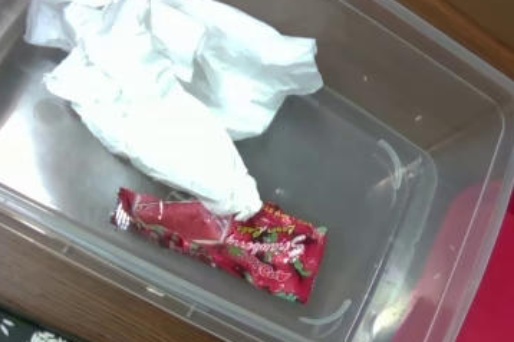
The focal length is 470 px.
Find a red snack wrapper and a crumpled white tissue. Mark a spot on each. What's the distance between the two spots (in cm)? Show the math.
Red snack wrapper: pixel (224, 239), depth: about 29.0 cm
Crumpled white tissue: pixel (173, 79), depth: about 28.3 cm
Offset across the image: about 10.2 cm
Depth offset = 29.0 - 28.3 = 0.7 cm
Total distance = sqrt(offset across the image^2 + depth offset^2) = sqrt(10.2^2 + 0.7^2) = 10.2 cm
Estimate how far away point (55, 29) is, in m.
0.28
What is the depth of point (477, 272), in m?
0.24
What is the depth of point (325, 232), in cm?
31.4
